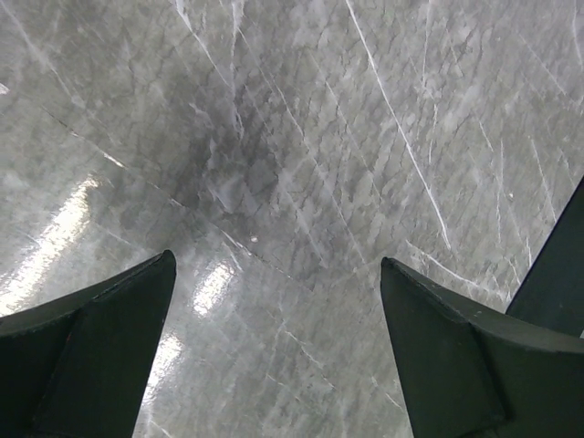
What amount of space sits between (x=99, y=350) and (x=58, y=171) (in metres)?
0.140

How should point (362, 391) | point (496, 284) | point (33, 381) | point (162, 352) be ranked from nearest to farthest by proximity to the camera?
point (33, 381)
point (162, 352)
point (362, 391)
point (496, 284)

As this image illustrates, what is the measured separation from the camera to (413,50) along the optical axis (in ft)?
0.877

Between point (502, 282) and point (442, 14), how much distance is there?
0.796 ft

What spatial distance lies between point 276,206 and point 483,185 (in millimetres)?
193

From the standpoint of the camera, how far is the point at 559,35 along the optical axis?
1.061ft

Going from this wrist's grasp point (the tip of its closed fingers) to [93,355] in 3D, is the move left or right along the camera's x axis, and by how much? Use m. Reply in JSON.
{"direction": "left", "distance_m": 0.044}

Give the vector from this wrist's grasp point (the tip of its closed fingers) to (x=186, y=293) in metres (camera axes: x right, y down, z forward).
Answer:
(-0.060, 0.028, 0.078)

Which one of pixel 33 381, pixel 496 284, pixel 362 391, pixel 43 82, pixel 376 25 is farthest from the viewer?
pixel 496 284

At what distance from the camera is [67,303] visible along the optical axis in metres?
0.090

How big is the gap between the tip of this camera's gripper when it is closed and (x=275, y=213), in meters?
0.096

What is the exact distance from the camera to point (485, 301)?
332mm

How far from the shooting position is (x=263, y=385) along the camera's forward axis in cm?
25.6

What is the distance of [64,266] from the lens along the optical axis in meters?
0.199

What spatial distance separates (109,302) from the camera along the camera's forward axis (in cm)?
9.6

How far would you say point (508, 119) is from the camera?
0.313 metres

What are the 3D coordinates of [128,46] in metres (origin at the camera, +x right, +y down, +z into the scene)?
(-0.091, -0.097, 0.197)

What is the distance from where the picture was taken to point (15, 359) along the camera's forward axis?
6.5 centimetres

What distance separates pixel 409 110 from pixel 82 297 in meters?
0.253

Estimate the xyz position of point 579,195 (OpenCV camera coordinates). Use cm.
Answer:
(29.7, -2.6, 36.3)

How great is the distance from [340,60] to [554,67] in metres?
0.226

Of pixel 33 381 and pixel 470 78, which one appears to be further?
pixel 470 78

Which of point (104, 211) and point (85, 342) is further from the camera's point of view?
point (104, 211)

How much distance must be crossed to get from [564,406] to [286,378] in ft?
0.759

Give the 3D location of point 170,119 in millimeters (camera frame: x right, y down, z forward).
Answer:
(-71, -60, 210)

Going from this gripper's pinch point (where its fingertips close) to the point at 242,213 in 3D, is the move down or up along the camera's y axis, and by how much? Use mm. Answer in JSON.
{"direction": "up", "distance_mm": 23}
